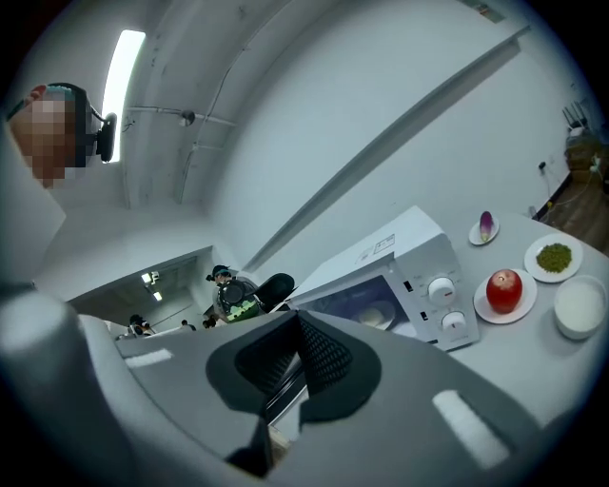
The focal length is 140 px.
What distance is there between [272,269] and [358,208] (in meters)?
1.453

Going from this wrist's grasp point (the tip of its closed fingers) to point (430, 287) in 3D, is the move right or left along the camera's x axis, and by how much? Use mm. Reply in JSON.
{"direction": "right", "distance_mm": 188}

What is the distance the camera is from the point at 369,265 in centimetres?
24.1

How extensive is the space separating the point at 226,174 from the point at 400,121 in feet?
6.965

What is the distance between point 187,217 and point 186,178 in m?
0.704

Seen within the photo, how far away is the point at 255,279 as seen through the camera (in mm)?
2372

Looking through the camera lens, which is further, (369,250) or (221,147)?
(221,147)

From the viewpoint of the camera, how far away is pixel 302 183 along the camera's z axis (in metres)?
1.310

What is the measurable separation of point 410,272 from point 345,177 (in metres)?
1.238

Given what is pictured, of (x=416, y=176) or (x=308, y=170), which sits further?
(x=308, y=170)

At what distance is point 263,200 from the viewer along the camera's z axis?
161.6 centimetres

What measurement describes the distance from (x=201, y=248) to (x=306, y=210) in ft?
6.189

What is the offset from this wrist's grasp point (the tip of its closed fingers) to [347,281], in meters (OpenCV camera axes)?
(0.096, 0.029, 0.172)

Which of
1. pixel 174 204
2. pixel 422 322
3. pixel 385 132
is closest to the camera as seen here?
pixel 422 322

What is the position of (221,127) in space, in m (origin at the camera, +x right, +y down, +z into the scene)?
(-1.107, -1.516, 1.475)

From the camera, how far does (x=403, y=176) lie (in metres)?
0.976

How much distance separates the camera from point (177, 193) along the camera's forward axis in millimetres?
2029

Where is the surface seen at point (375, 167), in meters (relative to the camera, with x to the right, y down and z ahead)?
(0.610, -0.622, 1.074)

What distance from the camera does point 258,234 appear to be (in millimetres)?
1820

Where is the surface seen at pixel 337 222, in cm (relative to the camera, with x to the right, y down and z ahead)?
(33.1, -18.4, 138.9)

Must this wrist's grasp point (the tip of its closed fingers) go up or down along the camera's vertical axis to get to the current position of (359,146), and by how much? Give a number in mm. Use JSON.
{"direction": "up", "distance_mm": 793}

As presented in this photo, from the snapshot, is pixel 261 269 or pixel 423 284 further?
pixel 261 269

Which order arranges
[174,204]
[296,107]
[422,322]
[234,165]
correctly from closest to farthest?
[422,322] → [296,107] → [234,165] → [174,204]

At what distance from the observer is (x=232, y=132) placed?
1.572 meters

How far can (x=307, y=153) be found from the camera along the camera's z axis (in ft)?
3.918

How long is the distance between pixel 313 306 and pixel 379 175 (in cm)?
116.5

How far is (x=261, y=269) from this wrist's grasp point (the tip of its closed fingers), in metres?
2.243
